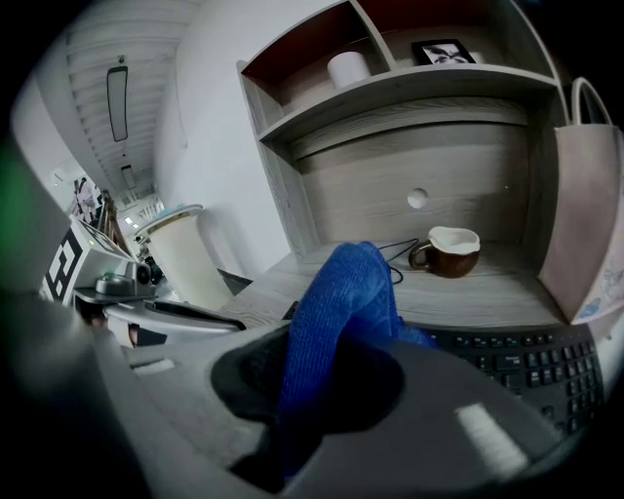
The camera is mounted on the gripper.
deeper of point (x=222, y=146) and point (x=292, y=347)	Point (x=222, y=146)
more remote of point (x=265, y=315) and point (x=388, y=244)	Point (x=388, y=244)
sensor-to-point (x=234, y=127) distance	512 millimeters
point (x=333, y=213) camera depth	437 millimeters
